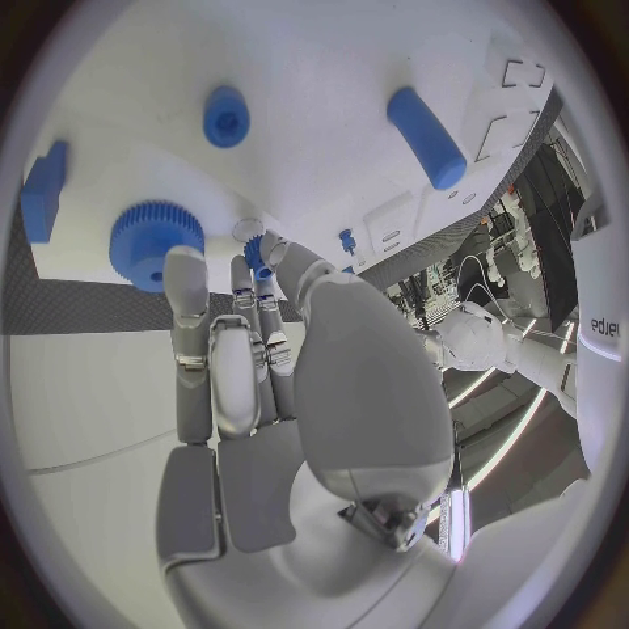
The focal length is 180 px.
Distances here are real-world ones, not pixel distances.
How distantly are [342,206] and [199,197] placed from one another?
0.353 ft

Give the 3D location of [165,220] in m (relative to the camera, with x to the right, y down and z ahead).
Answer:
(-0.075, -0.039, 0.070)

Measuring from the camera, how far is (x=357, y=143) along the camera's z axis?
0.253 ft

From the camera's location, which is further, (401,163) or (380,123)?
(401,163)

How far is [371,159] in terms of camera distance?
0.090 m

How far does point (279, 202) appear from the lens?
104 mm

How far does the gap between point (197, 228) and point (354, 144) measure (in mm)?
100

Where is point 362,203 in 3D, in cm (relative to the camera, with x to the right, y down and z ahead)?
(4.7, -7.9, 14.1)

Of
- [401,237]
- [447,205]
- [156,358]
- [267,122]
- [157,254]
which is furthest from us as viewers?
[156,358]

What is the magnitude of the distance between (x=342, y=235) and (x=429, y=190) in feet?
0.331

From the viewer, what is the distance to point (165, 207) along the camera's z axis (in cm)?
7.0

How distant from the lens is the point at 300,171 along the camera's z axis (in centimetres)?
8.9

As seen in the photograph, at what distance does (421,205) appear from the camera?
16.2 cm

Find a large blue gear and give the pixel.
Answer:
[155, 243]

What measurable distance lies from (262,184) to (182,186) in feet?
0.144

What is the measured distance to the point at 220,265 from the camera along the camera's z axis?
14.8 centimetres

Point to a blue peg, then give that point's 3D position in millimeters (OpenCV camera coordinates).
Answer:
(426,138), at (47, -56, 48)

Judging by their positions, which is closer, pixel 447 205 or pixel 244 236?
pixel 244 236

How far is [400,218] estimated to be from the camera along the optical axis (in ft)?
0.569

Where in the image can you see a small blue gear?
(260, 248)
